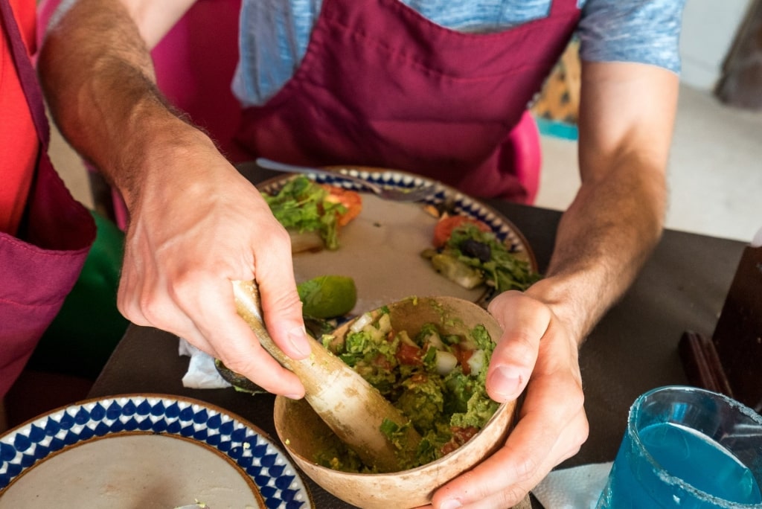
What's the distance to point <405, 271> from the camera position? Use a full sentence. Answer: In this image, the depth of point <405, 271> is roughly 94 cm.
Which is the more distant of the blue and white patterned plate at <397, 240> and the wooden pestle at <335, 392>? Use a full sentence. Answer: Of the blue and white patterned plate at <397, 240> and the wooden pestle at <335, 392>, the one farther from the camera is the blue and white patterned plate.
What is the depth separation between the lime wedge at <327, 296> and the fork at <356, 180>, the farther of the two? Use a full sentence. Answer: Subtracting the depth of the lime wedge at <327, 296> from that of the fork at <356, 180> gives 19 cm.
